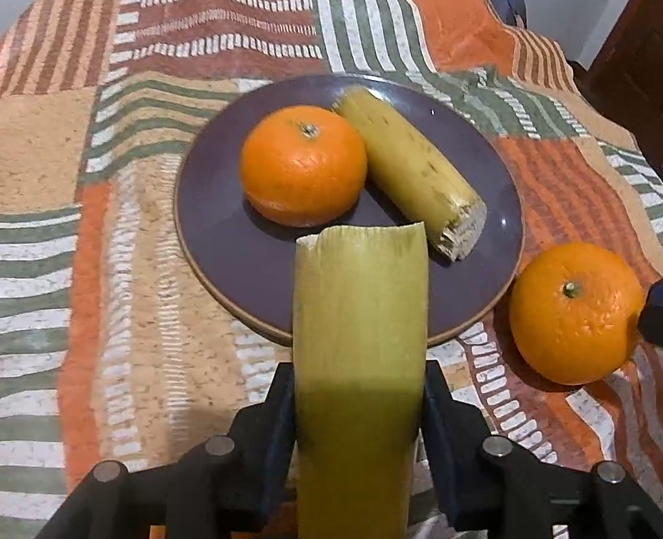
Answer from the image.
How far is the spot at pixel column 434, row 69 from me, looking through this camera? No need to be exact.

about 33 centimetres

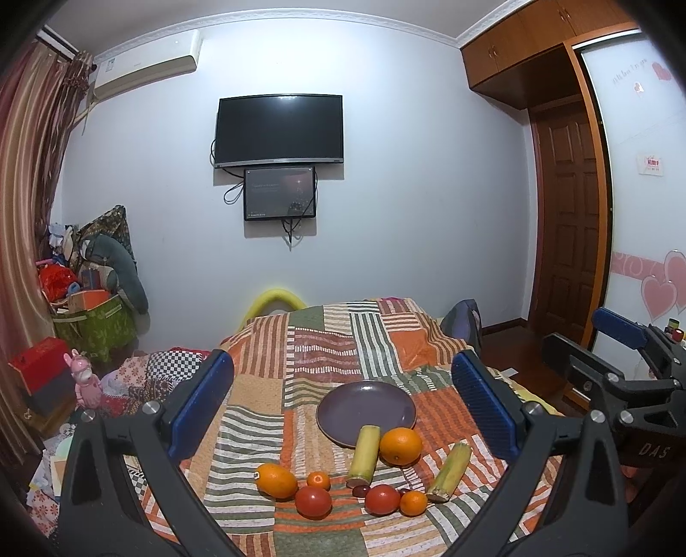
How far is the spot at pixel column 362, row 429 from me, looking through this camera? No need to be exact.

about 38 centimetres

